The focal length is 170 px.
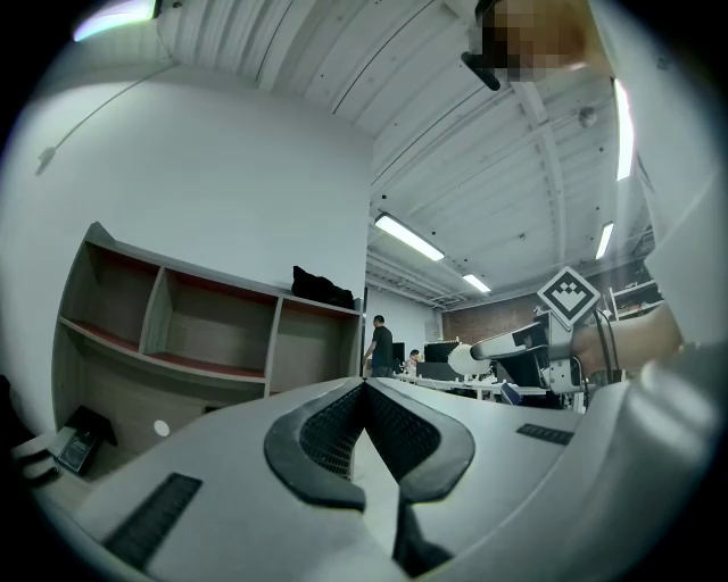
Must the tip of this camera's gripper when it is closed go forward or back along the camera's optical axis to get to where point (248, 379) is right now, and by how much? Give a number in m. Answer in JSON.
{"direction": "forward", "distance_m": 0.219}

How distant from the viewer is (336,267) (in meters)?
0.70

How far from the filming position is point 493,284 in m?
3.91

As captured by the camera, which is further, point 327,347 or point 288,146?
point 288,146

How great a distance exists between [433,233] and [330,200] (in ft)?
7.02

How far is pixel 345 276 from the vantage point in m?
0.72

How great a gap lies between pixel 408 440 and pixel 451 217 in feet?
8.49

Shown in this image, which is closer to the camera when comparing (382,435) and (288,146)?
(382,435)

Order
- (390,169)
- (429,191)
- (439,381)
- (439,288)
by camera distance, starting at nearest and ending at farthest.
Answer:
1. (390,169)
2. (429,191)
3. (439,381)
4. (439,288)

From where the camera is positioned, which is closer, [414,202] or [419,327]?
[414,202]

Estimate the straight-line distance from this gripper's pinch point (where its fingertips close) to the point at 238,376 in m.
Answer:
0.38

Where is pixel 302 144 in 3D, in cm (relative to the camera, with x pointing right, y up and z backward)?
(-33.2, 81.2, -74.9)

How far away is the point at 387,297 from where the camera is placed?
14.262ft

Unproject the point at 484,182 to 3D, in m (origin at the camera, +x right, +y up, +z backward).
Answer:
(1.382, 1.229, -1.496)

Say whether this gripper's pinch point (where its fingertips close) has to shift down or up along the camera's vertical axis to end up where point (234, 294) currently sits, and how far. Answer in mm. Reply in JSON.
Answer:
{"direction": "up", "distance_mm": 41}

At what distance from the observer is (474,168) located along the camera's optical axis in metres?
1.37

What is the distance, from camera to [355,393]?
3.72 inches

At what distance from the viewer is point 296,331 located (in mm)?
545

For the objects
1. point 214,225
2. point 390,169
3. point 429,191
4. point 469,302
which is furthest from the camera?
point 469,302

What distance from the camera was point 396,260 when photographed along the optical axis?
3.11 meters

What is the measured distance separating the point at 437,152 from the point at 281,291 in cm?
184.3

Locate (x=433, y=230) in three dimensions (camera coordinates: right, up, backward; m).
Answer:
(1.078, 0.907, -2.364)

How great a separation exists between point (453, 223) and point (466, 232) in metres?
0.34

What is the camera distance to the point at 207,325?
1.275 feet

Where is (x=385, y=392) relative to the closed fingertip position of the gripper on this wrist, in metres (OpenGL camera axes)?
(0.005, -0.004, 0.023)

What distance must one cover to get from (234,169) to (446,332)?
223.54 inches

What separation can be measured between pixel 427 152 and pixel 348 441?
2002 mm
